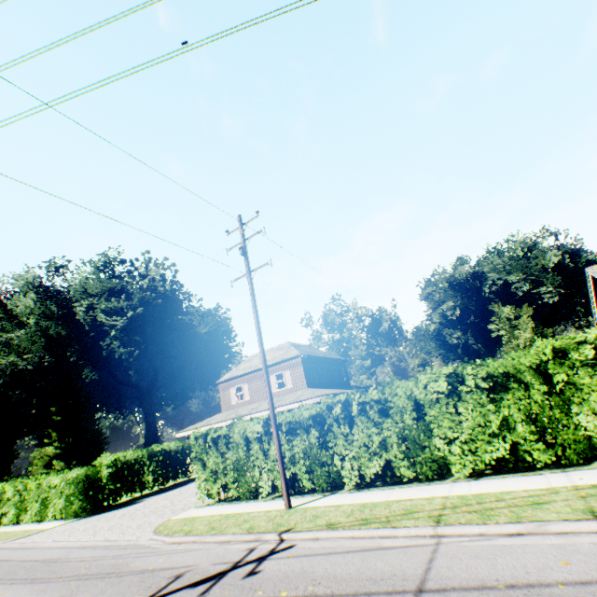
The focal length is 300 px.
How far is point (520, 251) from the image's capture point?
184 ft

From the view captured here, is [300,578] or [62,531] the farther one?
[62,531]

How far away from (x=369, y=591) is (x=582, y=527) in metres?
3.77

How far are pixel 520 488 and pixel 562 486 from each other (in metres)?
0.85

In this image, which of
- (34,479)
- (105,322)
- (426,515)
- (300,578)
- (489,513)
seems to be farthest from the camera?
(105,322)

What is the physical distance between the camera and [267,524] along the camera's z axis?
877 cm

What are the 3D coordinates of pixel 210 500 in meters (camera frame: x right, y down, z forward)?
(-4.34, 9.94, 14.70)

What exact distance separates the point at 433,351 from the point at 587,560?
2302 inches

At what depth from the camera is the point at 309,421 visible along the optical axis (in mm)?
11453

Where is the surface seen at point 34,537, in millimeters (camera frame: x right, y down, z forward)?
(-13497, 12255, 15289)

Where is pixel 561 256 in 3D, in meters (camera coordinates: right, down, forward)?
(50.03, -8.09, 56.88)

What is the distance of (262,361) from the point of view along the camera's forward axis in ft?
38.2

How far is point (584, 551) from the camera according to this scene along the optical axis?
14.9 ft

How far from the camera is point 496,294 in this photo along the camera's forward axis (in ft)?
176

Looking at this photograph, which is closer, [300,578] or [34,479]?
[300,578]

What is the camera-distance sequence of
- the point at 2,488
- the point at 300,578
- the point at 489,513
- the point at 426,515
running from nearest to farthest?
the point at 300,578 → the point at 489,513 → the point at 426,515 → the point at 2,488

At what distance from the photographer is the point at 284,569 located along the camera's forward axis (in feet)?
20.0

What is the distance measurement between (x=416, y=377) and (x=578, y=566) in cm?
4500

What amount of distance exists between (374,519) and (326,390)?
1754cm

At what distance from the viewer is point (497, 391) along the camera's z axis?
8867 mm

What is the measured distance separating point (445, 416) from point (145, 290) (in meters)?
50.3

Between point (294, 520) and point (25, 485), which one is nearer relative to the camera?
point (294, 520)

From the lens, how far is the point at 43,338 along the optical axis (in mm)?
45594
